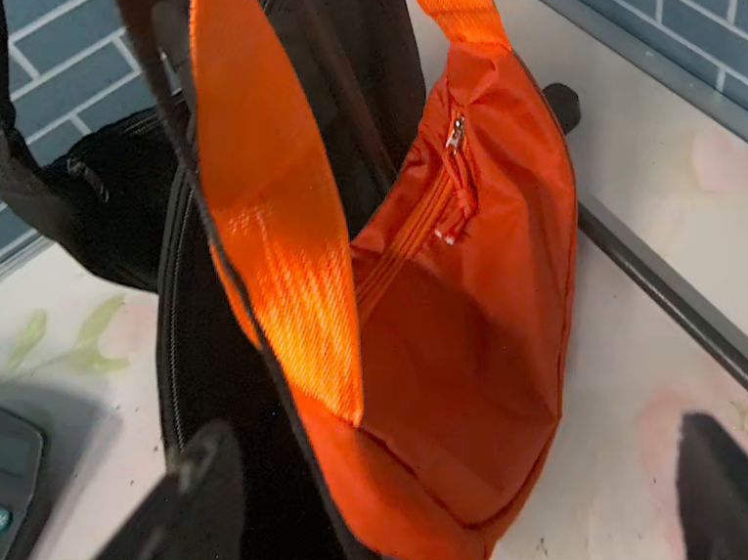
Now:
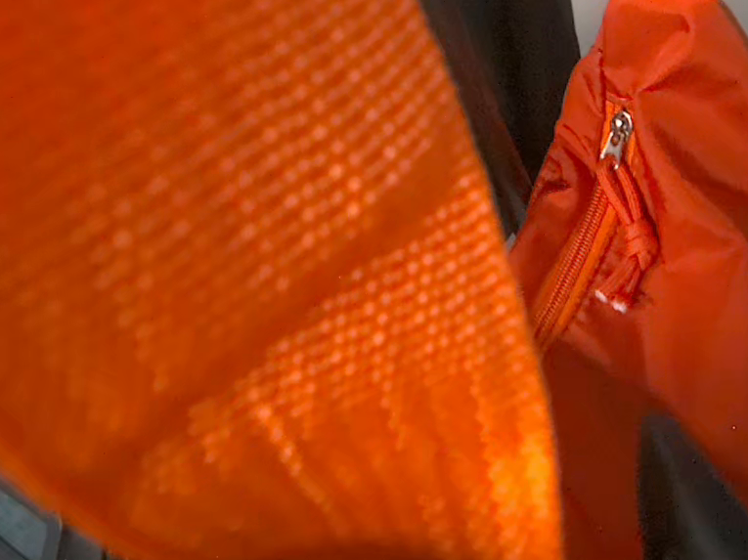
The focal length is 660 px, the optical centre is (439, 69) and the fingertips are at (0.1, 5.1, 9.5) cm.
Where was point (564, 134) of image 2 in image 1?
[424, 130]
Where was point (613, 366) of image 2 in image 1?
[442, 276]
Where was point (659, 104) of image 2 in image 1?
[478, 113]
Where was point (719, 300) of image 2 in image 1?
[508, 236]
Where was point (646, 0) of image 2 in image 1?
[471, 48]
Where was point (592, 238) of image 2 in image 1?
[437, 198]
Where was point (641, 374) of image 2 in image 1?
[459, 281]
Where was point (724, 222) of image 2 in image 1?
[512, 187]
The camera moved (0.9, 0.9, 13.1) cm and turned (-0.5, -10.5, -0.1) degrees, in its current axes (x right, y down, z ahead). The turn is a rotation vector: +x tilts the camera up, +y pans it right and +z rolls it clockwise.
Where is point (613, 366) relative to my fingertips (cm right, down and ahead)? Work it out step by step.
Same point in image 1: (442, 276)
Lens distortion: small
With the camera's turn undone = (442, 276) rotated by (0.5, 10.5, 0.1) degrees = (564, 273)
Shift in y = 273 - 366 = -93 px
Pixels from centre = 273 - 69 = 204 px
Depth = (focal length * move down - pixels from centre * move ahead) / shift = (660 * 0.9 - 204 * 13.1) / (-93) = (594 - 2672.4) / (-93) = -2078.4 / (-93) = 22.3 cm
Right of the camera ~ 5.9 cm
Down from the camera ~ 9.4 cm
From the fingertips = (right, down, depth) - fingertips = (5.9, 9.4, 22.3) - (0.1, 5.1, 9.5) = (5.8, 4.3, 12.8) cm
Between the fingers? no
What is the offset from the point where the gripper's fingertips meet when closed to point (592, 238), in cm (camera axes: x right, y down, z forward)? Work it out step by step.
Same point in image 1: (437, 198)
Lens distortion: small
With the camera's turn undone = (437, 198) rotated by (0.5, 10.5, 0.1) degrees = (559, 194)
Shift in y = 194 - 238 = -44 px
Pixels from centre = 194 - 69 = 125 px
Depth = (focal length * move down - pixels from centre * move ahead) / shift = (660 * 0.9 - 125 * 13.1) / (-44) = (594 - 1637.5) / (-44) = -1043.5 / (-44) = 23.7 cm
Right of the camera ~ 5.5 cm
Down from the camera ~ 5.7 cm
From the fingertips = (right, down, depth) - fingertips = (5.5, 5.7, 23.7) - (0.1, 5.1, 9.5) = (5.4, 0.6, 14.2) cm
Between the fingers? no
